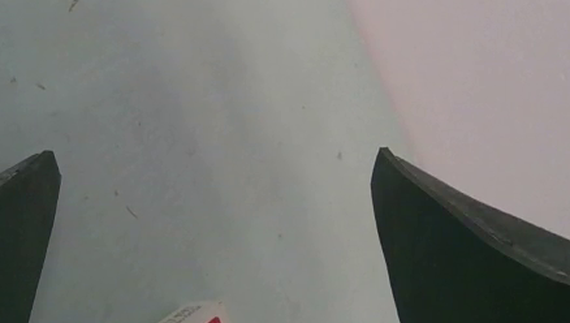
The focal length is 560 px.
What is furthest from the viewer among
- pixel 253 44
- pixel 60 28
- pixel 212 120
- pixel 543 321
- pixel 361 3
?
pixel 361 3

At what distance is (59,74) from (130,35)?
0.037m

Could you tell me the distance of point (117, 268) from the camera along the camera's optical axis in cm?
16.9

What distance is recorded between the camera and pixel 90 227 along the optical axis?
0.536 feet

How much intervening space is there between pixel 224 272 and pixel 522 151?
22.6 cm

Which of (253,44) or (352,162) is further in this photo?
(352,162)

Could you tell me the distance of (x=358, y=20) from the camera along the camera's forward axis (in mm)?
360

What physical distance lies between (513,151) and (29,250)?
30.8cm

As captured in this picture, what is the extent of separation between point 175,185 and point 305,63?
0.125 m

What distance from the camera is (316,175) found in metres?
0.280

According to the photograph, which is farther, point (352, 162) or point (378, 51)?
point (378, 51)

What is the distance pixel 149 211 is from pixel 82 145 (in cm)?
3.2

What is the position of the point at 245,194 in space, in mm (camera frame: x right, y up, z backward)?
(-17, -13, -229)

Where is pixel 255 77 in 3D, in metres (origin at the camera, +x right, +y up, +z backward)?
(-0.014, 0.038, -0.253)

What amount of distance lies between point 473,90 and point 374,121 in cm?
6.3

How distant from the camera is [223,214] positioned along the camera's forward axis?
215mm

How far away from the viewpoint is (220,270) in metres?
0.208

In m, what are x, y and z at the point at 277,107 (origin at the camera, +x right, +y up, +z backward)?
(-0.004, 0.025, -0.263)

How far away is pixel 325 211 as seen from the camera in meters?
0.278

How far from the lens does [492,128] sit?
0.358 meters

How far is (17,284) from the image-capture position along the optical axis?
4.59 inches

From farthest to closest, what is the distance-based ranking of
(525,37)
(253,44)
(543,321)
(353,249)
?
1. (525,37)
2. (353,249)
3. (253,44)
4. (543,321)

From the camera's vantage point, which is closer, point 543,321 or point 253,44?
point 543,321
